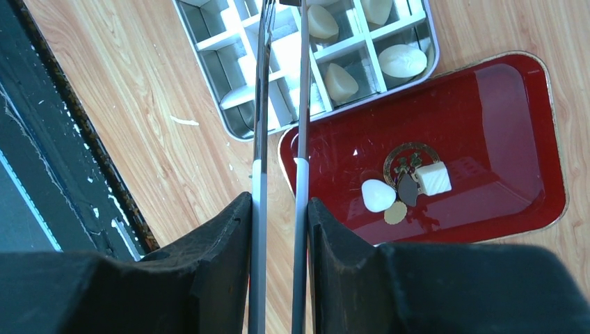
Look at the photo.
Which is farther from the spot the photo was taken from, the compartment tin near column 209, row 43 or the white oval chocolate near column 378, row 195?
white oval chocolate
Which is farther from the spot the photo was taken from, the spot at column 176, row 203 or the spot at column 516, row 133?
spot at column 176, row 203
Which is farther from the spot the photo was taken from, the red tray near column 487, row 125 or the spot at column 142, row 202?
spot at column 142, row 202
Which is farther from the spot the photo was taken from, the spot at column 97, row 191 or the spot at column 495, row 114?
spot at column 97, row 191
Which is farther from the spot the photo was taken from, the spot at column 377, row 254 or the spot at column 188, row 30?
spot at column 188, row 30
